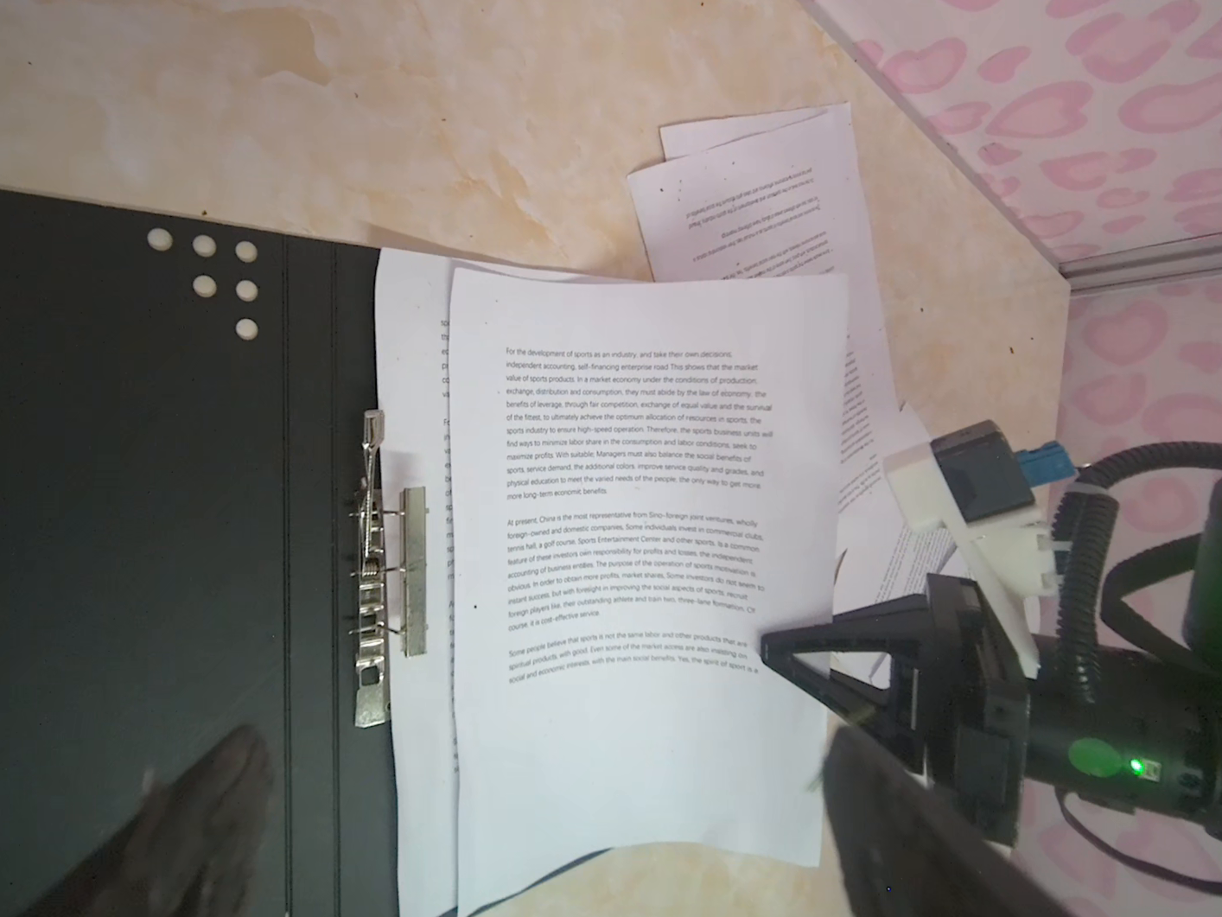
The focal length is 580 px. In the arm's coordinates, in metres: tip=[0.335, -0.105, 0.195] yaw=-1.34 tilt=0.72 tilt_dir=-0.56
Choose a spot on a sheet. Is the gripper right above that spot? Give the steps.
Sheet: pixel (646, 404)
Going straight down, the gripper lands at: (308, 560)
Gap right in the picture ≈ 0.173 m
Gap up in the picture ≈ 0.066 m
Picture right, in the arm's axes = (cos(yaw), sin(yaw)) = (cos(-1.34), sin(-1.34)) = (0.229, -0.973)
Picture up, in the arm's axes = (-sin(yaw), cos(yaw)) = (0.973, 0.229)
Move = gap right × picture right + gap up × picture up = 0.173 × (0.229, -0.973) + 0.066 × (0.973, 0.229) = (0.104, -0.153) m
Goal = tip + move = (0.335, -0.105) + (0.104, -0.153) = (0.439, -0.258) m
Length of the move = √(0.104² + (-0.153)²) = 0.185 m
Lined up (within 0.02 m)? 0.185 ≥ 0.02, so no
